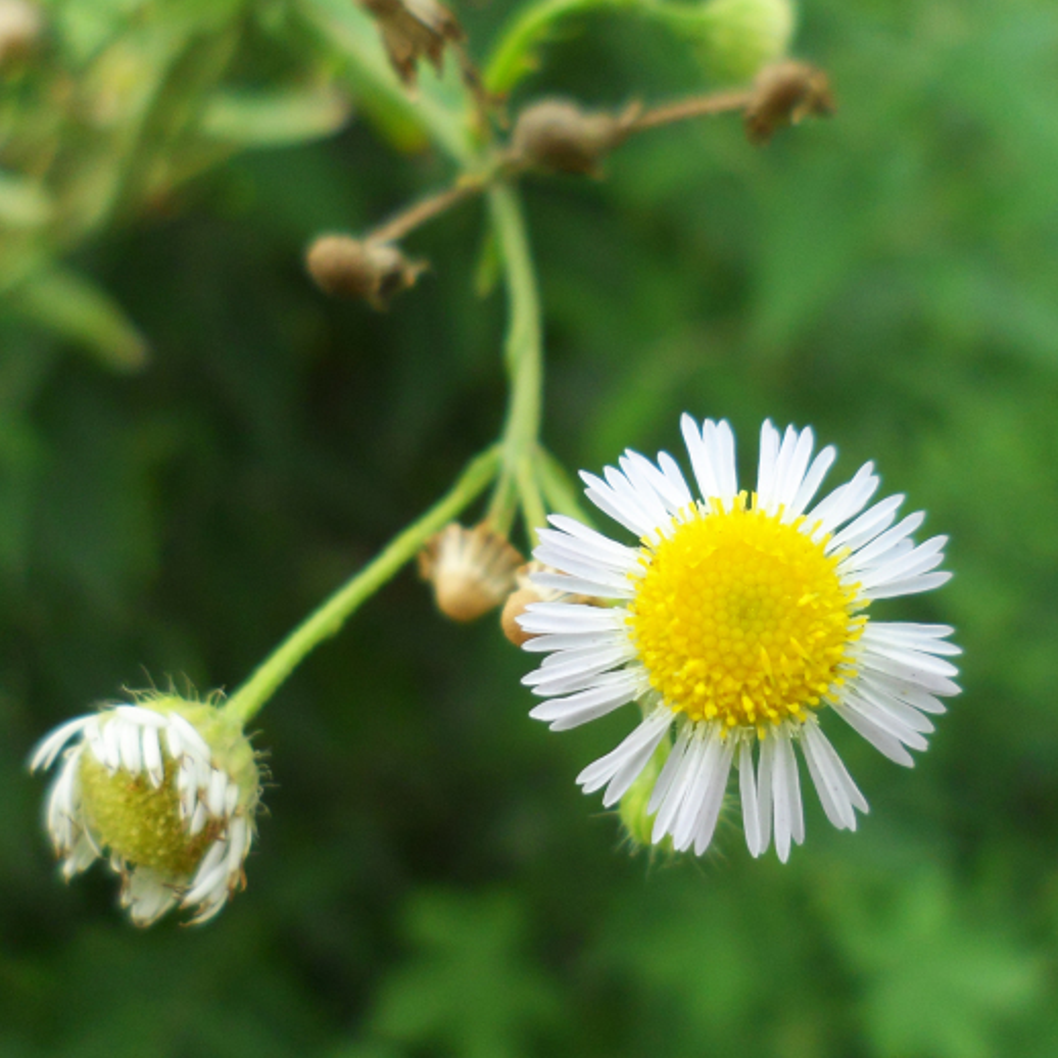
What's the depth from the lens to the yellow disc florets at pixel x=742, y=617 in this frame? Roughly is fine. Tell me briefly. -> Approximately 5 centimeters.
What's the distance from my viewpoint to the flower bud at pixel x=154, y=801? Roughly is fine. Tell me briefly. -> The depth is 5 centimeters.
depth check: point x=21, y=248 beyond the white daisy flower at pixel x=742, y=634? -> Yes
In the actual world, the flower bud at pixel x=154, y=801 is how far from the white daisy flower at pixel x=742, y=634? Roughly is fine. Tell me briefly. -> Just about 2 centimeters.
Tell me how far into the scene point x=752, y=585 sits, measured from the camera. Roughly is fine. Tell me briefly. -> Around 5 centimeters.
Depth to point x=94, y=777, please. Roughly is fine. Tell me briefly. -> Close to 5 centimeters.
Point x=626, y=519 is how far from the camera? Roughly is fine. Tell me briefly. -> Depth: 5 centimeters.
